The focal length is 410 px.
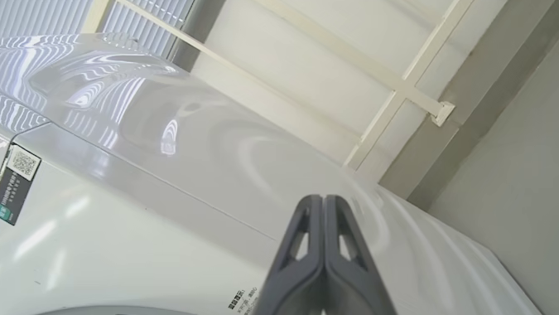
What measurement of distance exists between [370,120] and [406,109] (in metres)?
0.116

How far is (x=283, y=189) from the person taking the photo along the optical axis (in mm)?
453

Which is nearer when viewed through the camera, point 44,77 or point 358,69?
point 44,77

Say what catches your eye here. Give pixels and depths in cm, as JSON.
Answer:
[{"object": "cream railing", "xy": [295, 1], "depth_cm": 107.6}]

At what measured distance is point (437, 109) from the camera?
113.2 centimetres

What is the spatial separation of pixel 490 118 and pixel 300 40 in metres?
0.545

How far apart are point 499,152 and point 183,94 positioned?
793 mm

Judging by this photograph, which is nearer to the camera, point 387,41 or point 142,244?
point 142,244

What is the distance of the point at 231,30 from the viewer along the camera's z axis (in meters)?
1.103

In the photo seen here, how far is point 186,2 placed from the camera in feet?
3.515

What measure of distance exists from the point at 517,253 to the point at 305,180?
0.518m

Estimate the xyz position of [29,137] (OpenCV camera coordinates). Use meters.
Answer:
(-0.184, -0.015, 0.313)

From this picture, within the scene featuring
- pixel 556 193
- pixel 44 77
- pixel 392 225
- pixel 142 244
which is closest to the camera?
pixel 142 244

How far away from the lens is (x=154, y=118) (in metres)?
0.449

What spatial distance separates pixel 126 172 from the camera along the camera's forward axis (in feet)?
1.092

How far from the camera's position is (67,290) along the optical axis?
0.333 meters

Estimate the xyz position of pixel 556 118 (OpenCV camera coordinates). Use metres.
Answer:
(0.594, -0.082, 0.837)

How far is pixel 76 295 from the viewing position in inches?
13.17
